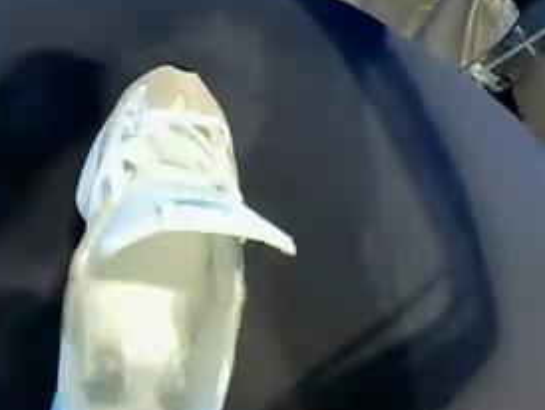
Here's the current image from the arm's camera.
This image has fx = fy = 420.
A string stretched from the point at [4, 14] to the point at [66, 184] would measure 186 mm.
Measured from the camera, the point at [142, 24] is 356 mm away.
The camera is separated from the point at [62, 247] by 262 mm.
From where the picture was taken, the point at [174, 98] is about 260 mm away.
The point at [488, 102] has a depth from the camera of 618 mm.
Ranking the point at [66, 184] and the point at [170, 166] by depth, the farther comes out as the point at [66, 184].
